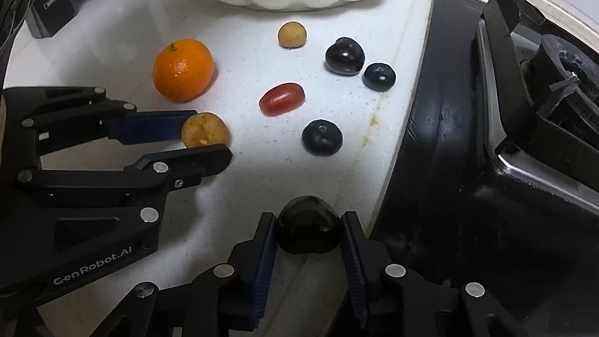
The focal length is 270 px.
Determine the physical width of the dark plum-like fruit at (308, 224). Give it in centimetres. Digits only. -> 2.7
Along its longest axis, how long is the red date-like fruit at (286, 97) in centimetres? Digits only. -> 2.9
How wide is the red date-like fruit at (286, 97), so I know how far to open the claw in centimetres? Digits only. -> 1.8
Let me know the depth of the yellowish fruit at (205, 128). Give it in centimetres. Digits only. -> 14.1
